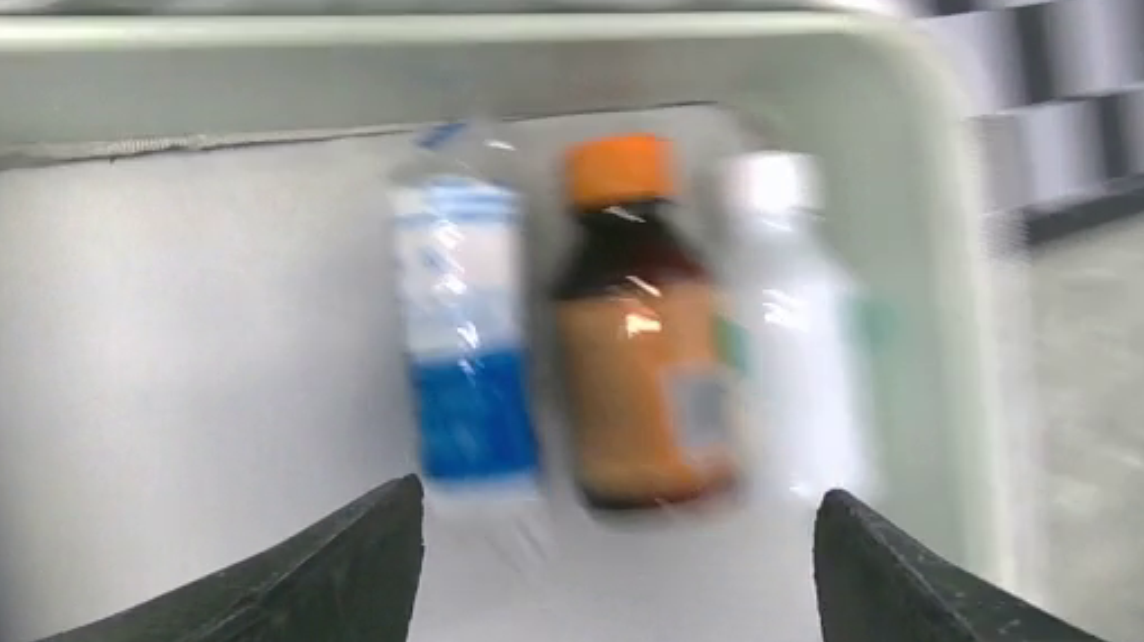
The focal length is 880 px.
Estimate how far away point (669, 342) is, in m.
0.22
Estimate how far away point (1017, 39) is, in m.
0.31
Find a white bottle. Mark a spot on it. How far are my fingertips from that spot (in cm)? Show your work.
Where the fingertips would meet: at (616, 503), depth ≈ 14.9 cm
White bottle: at (792, 297), depth ≈ 23.8 cm
Forward = object depth − fingertip depth = 23.8 − 14.9 = 8.9 cm
Right of the fingertips ≈ 4.4 cm
Down from the fingertips ≈ -4.5 cm
Distance = √(forward² + right² + down²) = √(8.9² + 4.4² + (-4.5)²) = 10.9 cm
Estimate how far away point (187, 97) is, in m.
0.18
